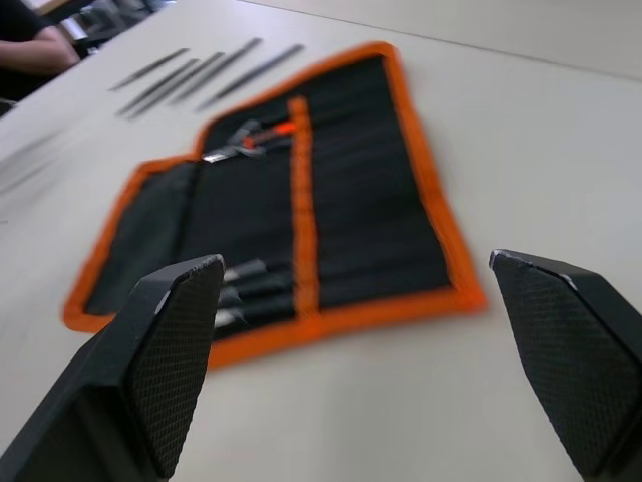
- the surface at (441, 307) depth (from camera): 151 mm
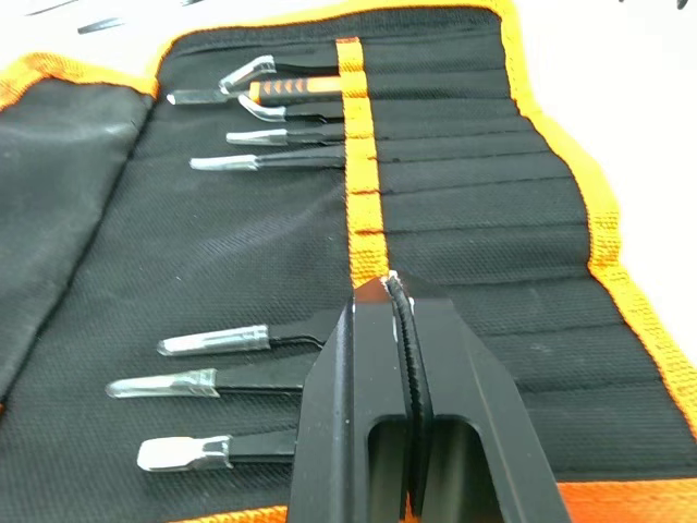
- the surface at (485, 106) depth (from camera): 172 mm
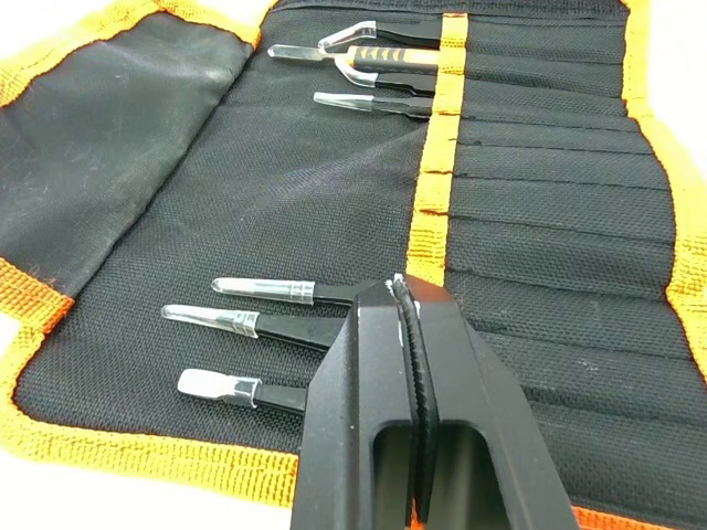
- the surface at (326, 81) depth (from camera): 179 mm
